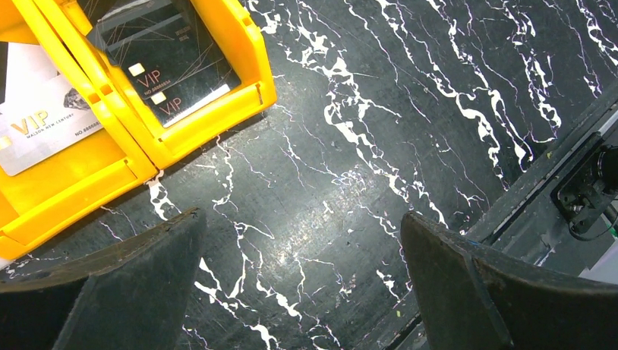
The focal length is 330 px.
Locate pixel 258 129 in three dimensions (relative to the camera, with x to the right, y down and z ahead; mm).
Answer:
(-50, -45, 325)

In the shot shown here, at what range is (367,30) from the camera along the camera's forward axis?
1.207ft

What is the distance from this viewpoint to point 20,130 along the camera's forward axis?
0.866ft

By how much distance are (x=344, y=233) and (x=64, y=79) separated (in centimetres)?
29.1

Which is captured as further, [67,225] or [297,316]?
[297,316]

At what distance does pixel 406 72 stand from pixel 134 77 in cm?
28.3

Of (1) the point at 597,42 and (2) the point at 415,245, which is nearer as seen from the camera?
(2) the point at 415,245

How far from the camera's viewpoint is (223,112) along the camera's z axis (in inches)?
10.89

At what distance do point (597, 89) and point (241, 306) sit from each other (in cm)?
56.0

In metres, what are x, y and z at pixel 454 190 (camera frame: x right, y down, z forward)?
(0.171, 0.018, 0.384)

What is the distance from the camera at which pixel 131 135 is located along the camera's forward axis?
0.235 m

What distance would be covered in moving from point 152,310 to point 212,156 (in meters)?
0.225

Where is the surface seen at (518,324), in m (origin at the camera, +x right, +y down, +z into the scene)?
(0.044, 0.031, 0.067)

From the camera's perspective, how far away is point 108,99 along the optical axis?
0.712ft

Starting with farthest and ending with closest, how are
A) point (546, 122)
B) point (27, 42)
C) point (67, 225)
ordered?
point (546, 122) → point (27, 42) → point (67, 225)

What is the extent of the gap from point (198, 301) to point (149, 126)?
16.5 centimetres

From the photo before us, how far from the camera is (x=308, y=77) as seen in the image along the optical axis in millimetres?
344

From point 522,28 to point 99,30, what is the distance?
19.51 inches

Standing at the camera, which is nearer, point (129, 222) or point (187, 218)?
point (187, 218)

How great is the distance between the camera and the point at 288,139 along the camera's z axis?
1.092 feet

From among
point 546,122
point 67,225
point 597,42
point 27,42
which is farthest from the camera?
point 597,42

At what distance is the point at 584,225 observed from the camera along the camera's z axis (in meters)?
0.432

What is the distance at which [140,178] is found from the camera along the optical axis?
0.854 feet
